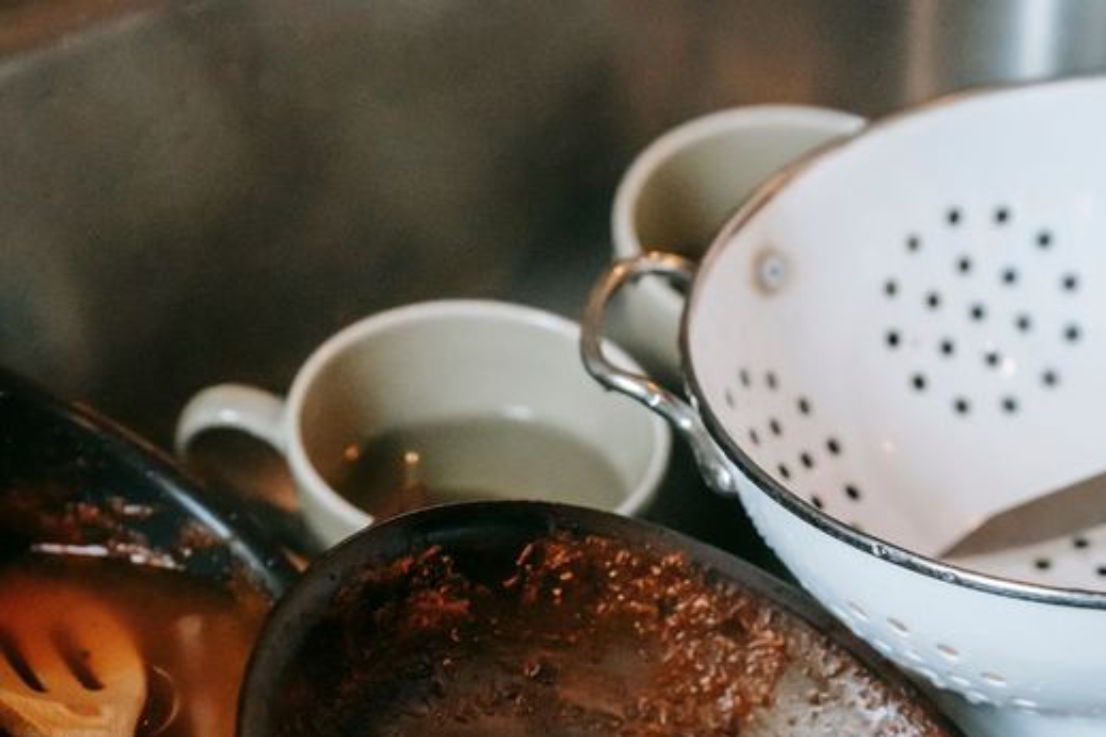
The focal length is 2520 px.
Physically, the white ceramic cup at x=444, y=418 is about 15 cm in length.
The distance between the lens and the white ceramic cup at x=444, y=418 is 81 cm.
